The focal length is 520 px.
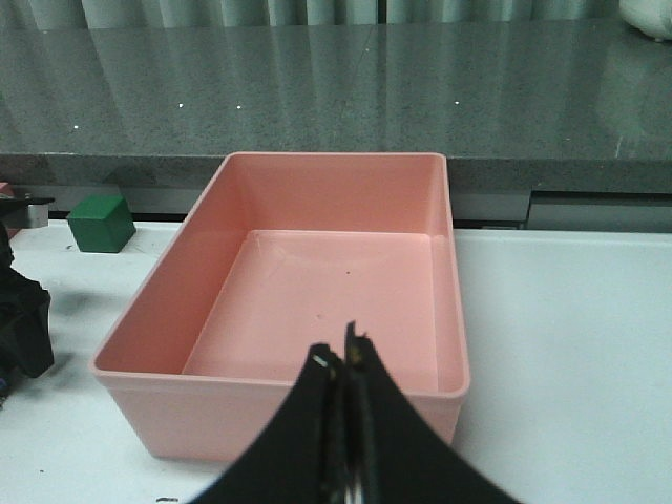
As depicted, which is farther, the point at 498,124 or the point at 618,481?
the point at 498,124

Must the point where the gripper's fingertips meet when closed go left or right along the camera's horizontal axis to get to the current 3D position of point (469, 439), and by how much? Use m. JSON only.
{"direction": "right", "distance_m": 0.099}

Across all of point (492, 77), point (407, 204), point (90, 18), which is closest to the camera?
point (407, 204)

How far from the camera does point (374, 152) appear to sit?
1.820 ft

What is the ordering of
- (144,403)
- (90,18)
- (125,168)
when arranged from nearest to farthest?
(144,403) → (125,168) → (90,18)

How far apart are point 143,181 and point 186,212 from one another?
6.3 centimetres

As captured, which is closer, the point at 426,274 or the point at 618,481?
the point at 618,481

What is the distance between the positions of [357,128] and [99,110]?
37.3 cm

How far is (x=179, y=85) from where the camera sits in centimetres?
80.7

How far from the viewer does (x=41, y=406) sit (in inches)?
17.05

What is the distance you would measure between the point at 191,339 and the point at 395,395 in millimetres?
406

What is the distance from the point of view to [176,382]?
319 millimetres

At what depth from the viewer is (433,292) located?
517 millimetres

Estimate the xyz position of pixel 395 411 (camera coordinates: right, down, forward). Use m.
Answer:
(0.010, 0.027, 0.083)

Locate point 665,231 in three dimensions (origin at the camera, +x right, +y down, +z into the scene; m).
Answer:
(0.375, -0.009, 0.588)

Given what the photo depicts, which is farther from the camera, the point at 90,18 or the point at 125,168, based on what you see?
the point at 90,18

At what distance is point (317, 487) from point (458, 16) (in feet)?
3.774

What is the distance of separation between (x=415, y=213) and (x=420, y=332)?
0.524 feet

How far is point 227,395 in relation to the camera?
0.322 metres

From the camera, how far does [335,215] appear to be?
23.57 inches

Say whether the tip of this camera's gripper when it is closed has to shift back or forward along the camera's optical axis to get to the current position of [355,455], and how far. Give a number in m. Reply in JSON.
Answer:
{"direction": "back", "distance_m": 0.024}

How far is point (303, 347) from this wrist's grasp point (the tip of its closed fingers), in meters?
0.355

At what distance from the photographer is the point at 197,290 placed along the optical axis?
0.479m

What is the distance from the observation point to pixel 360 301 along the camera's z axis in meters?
0.511

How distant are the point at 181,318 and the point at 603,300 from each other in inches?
15.50

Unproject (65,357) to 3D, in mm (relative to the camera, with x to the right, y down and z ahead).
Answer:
(-245, 108, 478)

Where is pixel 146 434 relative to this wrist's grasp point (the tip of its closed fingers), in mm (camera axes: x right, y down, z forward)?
(-134, 105, 250)
